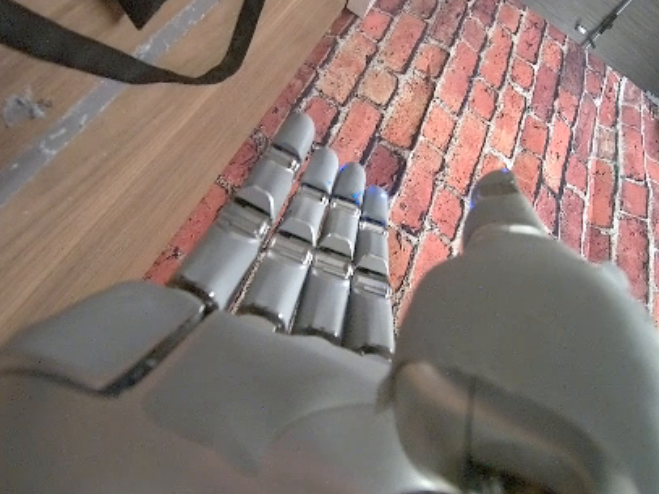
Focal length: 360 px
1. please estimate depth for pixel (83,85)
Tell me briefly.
Depth: 21.4 centimetres.
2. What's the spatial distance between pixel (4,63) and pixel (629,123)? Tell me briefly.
roughly 120.4 centimetres
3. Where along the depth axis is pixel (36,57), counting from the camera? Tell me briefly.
Estimated at 17.8 centimetres.
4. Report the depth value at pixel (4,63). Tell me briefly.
Approximately 16.7 centimetres.
